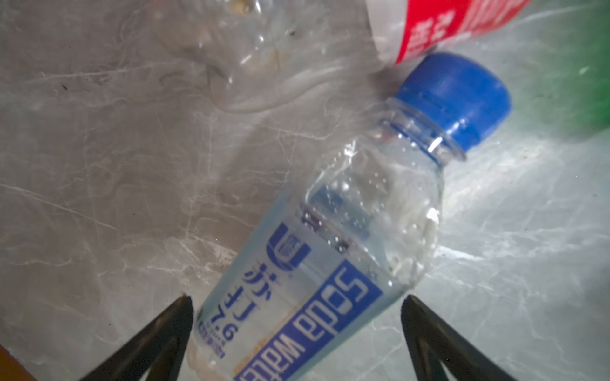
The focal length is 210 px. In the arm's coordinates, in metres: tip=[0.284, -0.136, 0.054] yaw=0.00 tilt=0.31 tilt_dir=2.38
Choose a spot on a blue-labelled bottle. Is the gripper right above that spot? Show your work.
Blue-labelled bottle: pixel (335, 254)
Going straight down, the gripper lands at: (295, 310)
Offset right in the picture: about 0.016 m
Offset up in the picture: about 0.035 m
Picture right, in the arm's axes = (cos(yaw), sin(yaw)) = (cos(0.00), sin(0.00)) = (1.000, 0.000)
Picture up, in the arm's axes = (-sin(yaw), cos(yaw)) = (0.000, 1.000)
Move = offset right * picture right + offset up * picture up = 0.016 * (1.000, 0.000) + 0.035 * (0.000, 1.000) = (0.016, 0.035) m
Target = tip + move = (0.284, -0.136) + (0.016, 0.035) = (0.300, -0.101) m
Distance to move = sqrt(0.016^2 + 0.035^2) = 0.038 m
Lined up (within 0.02 m)? 0.038 >= 0.02, so no
